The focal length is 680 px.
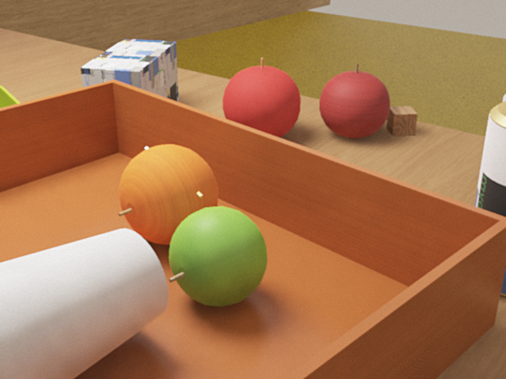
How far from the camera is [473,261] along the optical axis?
0.372m

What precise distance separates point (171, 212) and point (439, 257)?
0.594ft

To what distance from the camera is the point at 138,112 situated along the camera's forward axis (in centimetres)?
62.7

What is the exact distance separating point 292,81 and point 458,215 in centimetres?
30.9

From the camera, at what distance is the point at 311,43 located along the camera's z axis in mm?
4527

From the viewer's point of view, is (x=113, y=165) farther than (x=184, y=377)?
Yes

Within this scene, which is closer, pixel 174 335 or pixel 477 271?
pixel 477 271

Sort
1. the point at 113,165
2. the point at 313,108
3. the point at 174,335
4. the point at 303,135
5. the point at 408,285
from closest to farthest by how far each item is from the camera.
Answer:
1. the point at 174,335
2. the point at 408,285
3. the point at 113,165
4. the point at 303,135
5. the point at 313,108

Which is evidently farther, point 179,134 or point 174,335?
point 179,134

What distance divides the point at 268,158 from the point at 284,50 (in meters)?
3.920

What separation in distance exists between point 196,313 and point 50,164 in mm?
259

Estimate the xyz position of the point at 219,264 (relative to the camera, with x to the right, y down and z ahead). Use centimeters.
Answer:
(-2.0, 4.5, 40.6)

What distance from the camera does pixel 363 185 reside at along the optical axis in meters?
0.463

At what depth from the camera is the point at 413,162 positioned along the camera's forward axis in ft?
2.165

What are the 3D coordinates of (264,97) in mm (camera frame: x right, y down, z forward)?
(11, -90, 663)

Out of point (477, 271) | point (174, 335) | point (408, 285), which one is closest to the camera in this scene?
point (477, 271)

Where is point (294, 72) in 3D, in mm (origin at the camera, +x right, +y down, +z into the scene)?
(238, -674, 3910)

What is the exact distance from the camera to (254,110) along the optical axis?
665 millimetres

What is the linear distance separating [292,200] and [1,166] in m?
0.257

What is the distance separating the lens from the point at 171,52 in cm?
76.8

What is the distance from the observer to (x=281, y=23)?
5.067 meters

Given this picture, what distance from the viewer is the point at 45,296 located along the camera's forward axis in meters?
0.333

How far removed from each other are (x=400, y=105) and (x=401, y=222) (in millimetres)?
3037
